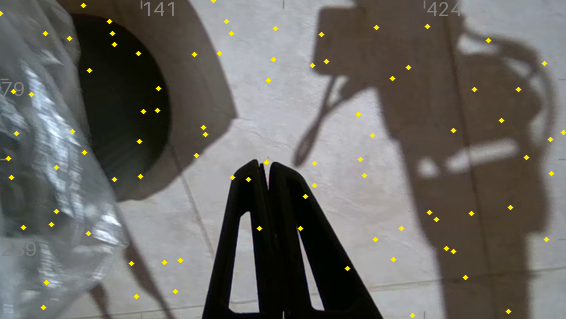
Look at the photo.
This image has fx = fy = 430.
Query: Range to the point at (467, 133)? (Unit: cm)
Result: Around 42.9 centimetres.
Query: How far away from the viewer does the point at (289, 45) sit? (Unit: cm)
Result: Its depth is about 43.4 centimetres.
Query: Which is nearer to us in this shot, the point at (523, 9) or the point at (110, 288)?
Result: The point at (523, 9), by the look of it.
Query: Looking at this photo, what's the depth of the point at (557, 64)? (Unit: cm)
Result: Looks like 39.8 centimetres.
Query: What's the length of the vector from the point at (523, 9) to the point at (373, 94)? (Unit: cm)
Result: I'd say 13.4 centimetres.
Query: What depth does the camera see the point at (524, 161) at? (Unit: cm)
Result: Maybe 42.9 centimetres.
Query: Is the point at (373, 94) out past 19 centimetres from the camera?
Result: yes
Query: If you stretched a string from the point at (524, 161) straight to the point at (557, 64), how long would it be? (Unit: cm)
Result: 8.7 centimetres or so.
